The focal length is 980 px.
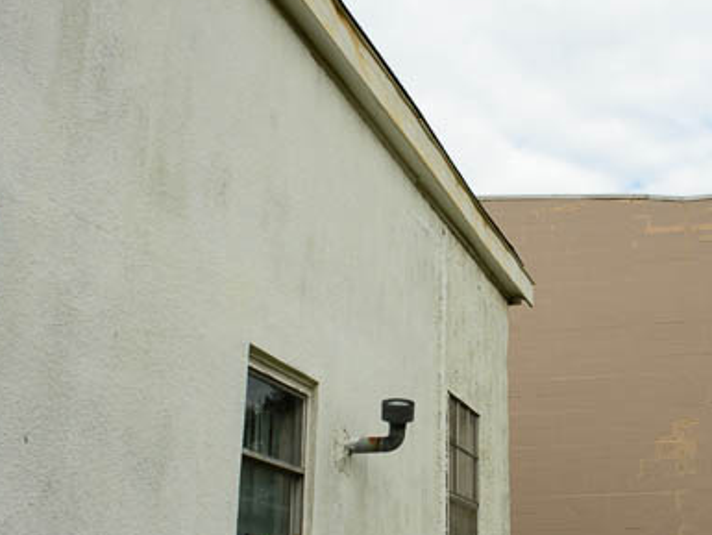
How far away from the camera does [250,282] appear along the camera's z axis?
4.56 m

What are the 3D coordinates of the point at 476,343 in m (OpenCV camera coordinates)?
(0.99, 0.62, 8.04)

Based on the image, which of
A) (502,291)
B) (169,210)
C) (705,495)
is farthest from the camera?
(705,495)

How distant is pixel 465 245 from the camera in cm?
802

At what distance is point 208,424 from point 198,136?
46.6 inches

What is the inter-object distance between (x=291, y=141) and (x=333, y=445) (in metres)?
1.61

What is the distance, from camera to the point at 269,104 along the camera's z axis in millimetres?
4871

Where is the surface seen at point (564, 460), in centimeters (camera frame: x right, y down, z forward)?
(277, 256, 1276)

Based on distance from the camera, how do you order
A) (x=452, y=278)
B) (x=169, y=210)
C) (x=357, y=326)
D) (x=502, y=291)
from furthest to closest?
1. (x=502, y=291)
2. (x=452, y=278)
3. (x=357, y=326)
4. (x=169, y=210)

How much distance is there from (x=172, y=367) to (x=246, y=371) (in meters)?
0.62

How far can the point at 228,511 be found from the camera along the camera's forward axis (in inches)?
165

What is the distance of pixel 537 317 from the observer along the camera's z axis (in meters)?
13.5

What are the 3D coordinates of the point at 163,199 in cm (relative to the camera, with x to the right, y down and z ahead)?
(-72, -26, 396)

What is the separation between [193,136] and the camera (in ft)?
13.8

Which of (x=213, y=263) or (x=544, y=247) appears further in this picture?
(x=544, y=247)

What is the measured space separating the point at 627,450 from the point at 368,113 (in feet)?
26.0

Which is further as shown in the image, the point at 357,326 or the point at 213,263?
the point at 357,326

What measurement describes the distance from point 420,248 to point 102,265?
3.59m

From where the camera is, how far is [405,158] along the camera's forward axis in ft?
22.1

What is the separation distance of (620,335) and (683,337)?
0.84 m

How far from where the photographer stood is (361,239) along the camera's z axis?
5874 millimetres

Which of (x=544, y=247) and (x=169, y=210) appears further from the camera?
(x=544, y=247)

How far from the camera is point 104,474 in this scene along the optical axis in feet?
11.3
